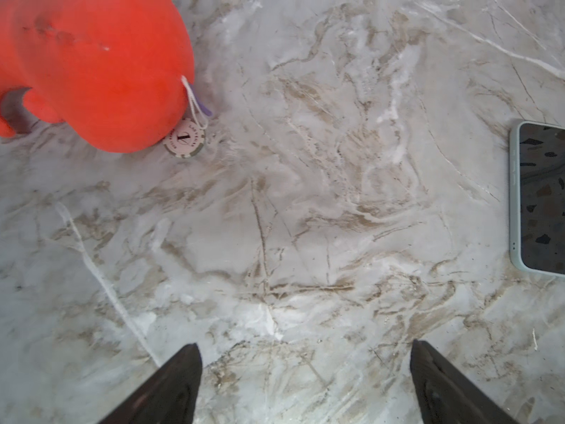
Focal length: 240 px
A rope from the camera is just long enough to reach the orange soft toy. Would it reach the phone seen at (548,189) too?
Answer:
no
If the orange soft toy and the phone swapped places, on which side of the phone would the orange soft toy then be in the image, left or right?
Answer:
right
If I put my fingers on the right side of the orange soft toy, from the camera's view, are they between the orange soft toy and the phone?
Answer:
yes
If the orange soft toy were picked up and set down right beside the phone, would it have moved mostly toward the camera or away from the camera?
Answer:
away from the camera
